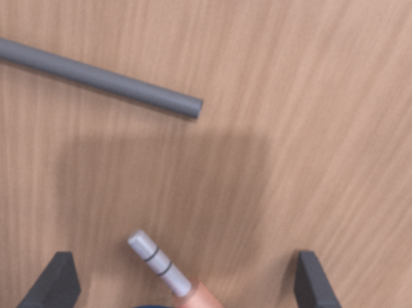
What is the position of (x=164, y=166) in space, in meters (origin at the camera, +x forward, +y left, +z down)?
(0.102, 0.013, 0.004)

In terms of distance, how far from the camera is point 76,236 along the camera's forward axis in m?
0.122

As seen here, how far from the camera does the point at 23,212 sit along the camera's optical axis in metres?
0.121

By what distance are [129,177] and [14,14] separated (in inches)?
2.26

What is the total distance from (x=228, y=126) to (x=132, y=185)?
0.131 feet

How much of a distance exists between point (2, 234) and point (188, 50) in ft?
0.348

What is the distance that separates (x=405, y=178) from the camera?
9.1 cm

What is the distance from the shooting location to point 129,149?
102 mm

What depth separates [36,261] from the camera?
0.131 metres

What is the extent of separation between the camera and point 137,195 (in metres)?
0.109

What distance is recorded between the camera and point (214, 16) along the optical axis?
81mm

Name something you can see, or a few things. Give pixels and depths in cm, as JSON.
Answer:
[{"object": "plug", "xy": [192, 298], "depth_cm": 11.1}]

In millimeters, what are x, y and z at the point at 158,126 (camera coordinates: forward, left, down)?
(97, 14, -9)

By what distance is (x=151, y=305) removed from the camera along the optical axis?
5.18 inches

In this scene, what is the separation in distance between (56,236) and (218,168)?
72 millimetres
